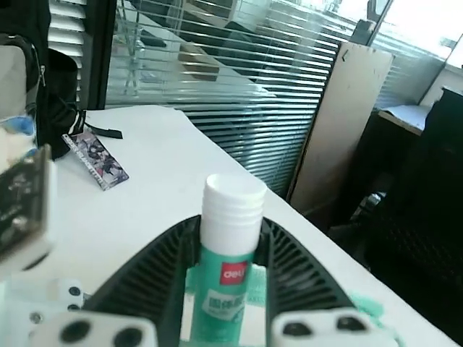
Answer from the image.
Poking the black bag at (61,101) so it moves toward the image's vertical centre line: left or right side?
left
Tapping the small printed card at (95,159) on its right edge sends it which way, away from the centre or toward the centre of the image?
away from the centre
